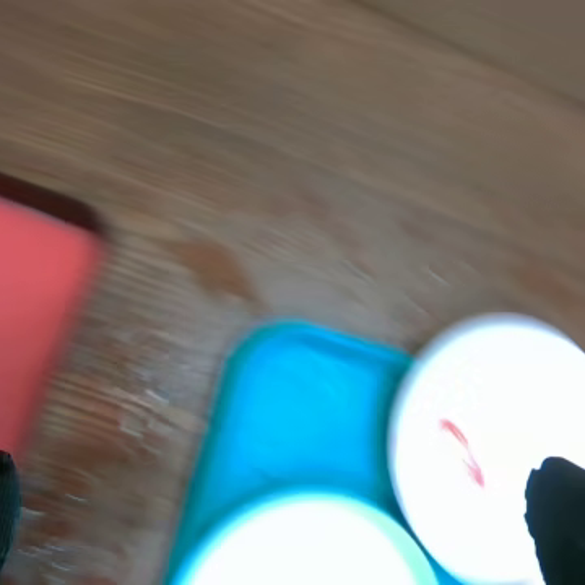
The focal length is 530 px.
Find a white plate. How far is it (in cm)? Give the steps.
Position in the image: (509, 403)
Edge pixels: (418, 535), (584, 352)
Size in the image = sqrt((584 - 418)**2 + (535 - 352)**2) = 247 px
Real size ~ 18.1 cm
Distance = focal length * real size / size in the image = 530 * 18.1 / 247 = 38.8 cm
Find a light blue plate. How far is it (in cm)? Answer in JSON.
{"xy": [311, 379], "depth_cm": 38.1}
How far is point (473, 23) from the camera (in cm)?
48.4
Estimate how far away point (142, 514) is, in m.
0.34
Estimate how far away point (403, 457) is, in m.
0.37
